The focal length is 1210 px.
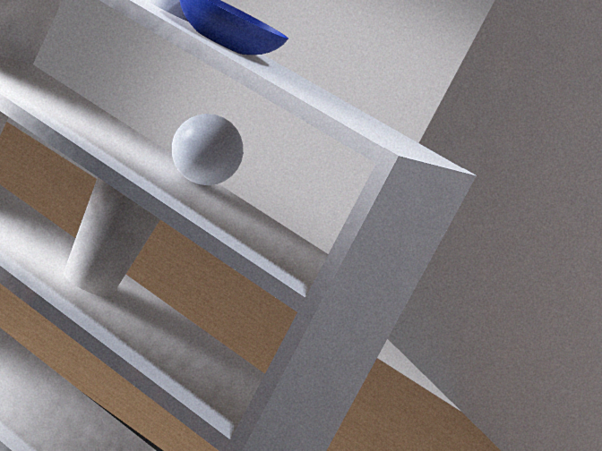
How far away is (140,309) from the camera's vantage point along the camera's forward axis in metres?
1.15

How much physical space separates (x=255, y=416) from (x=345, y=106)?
29.8 centimetres

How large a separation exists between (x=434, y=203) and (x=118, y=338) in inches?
11.69

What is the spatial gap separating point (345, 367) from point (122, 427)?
28.7 cm

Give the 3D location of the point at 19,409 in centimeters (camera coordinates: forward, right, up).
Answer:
(114.5, -26.5, -17.3)

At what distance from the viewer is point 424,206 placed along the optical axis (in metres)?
1.00

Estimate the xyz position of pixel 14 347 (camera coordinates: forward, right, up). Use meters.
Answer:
(1.273, -0.300, -0.128)

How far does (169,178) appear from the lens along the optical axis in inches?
43.37

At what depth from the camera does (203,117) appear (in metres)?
1.11

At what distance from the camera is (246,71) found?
97.3 centimetres

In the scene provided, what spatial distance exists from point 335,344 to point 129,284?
0.949ft

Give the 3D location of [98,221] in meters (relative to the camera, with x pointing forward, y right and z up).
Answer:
(1.109, -0.185, 0.004)

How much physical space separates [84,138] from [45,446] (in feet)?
0.92

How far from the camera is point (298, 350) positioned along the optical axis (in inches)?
37.22

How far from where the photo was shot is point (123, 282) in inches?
47.38

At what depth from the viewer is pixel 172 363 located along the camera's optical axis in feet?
3.47

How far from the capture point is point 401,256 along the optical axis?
3.347 feet

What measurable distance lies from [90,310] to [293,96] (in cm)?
28.6
